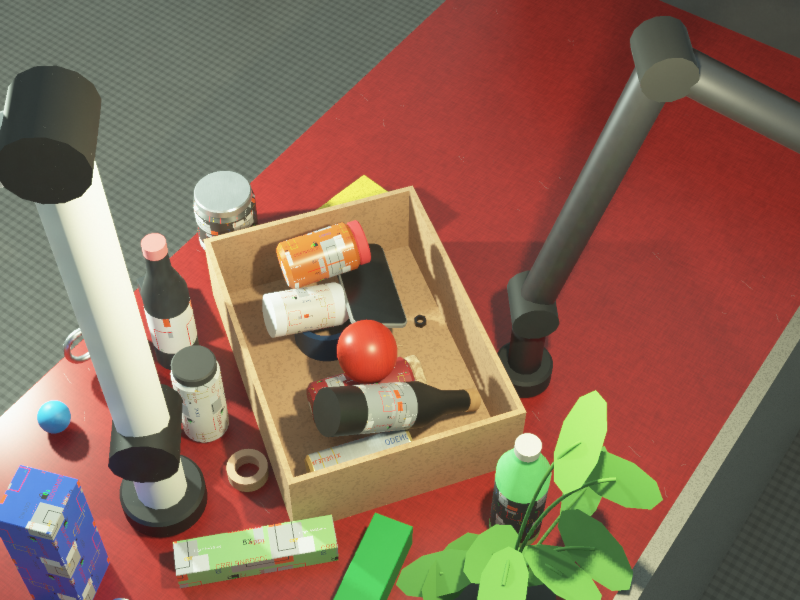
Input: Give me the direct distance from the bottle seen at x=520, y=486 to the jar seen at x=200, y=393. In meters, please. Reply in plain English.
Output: Going straight from the bottle seen at x=520, y=486 to the jar seen at x=200, y=393 covers 0.41 m.
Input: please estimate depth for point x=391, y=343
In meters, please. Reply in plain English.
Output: From the viewpoint of this photo, point x=391, y=343 is 1.55 m away.
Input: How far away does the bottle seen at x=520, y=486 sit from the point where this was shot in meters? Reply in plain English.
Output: The camera is separated from the bottle seen at x=520, y=486 by 1.42 m.
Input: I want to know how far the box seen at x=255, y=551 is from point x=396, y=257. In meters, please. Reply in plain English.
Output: The box seen at x=255, y=551 and point x=396, y=257 are 0.52 m apart.
